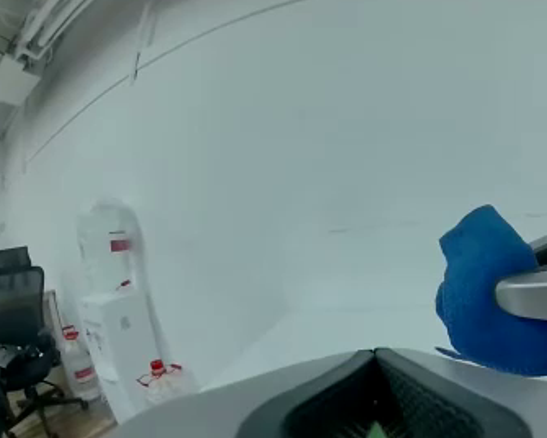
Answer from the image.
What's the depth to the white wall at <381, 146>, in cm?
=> 81.6
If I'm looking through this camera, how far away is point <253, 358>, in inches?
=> 26.1
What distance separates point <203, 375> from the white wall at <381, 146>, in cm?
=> 142.2
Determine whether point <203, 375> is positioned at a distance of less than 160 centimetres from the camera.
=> yes
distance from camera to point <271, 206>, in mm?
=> 1031
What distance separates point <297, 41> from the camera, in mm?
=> 974
